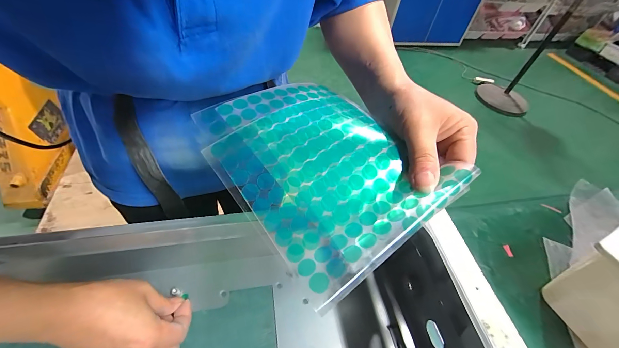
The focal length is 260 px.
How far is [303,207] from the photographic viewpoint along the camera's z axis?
183 mm

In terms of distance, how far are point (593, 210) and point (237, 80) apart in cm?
58.7

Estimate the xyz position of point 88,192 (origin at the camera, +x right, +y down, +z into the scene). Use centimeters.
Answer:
(-87.6, 7.4, 103.6)

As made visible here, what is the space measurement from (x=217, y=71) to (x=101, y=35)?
81mm

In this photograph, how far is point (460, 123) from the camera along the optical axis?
195 mm

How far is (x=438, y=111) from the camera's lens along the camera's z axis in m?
0.196

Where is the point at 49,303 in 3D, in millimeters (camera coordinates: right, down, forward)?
(-186, 93, 187)

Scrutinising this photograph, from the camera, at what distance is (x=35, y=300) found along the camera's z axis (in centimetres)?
18.3

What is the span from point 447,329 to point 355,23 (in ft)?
1.045

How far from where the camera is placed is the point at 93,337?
0.652ft

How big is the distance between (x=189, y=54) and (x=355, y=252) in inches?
7.68

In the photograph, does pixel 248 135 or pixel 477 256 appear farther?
pixel 477 256

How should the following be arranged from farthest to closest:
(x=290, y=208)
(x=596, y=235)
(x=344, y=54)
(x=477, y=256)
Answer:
(x=596, y=235)
(x=477, y=256)
(x=344, y=54)
(x=290, y=208)

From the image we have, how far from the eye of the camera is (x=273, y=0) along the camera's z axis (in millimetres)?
220

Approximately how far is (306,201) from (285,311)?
17.3 centimetres

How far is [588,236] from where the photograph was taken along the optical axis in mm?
397

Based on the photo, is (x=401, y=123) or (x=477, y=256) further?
(x=477, y=256)

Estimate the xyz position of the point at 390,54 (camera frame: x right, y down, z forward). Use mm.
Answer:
(79, -117, 255)

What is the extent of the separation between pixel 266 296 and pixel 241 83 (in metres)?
0.235

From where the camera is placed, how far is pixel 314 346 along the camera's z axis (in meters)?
0.272

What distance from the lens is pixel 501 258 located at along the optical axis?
1.165ft

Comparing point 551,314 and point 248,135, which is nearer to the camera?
point 248,135

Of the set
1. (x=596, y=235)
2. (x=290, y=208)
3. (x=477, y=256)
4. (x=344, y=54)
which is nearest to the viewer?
(x=290, y=208)
